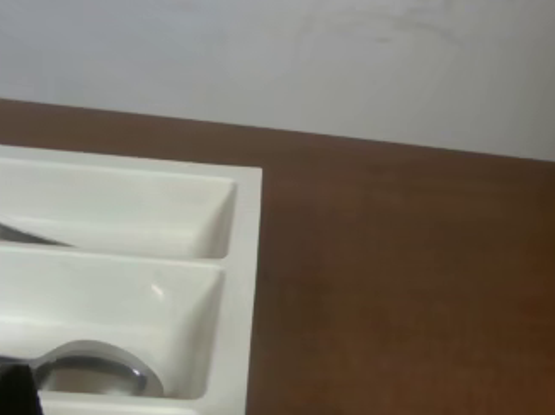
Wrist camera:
Laterally, the metal spoon seen at (94, 368) lies away from the gripper tips by 0.108 meters to the left.
Along the camera's viewing axis, the metal spoon seen at (94, 368) is 0.292 meters out.
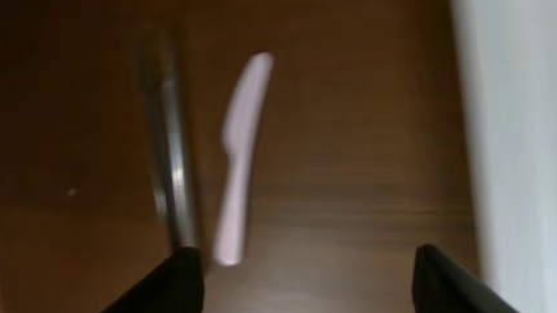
Laterally, the white plastic knife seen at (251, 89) lies away from the gripper tips by 0.044 meters to the left.
Along the camera's viewing axis, the white plastic knife is 0.311 meters out.
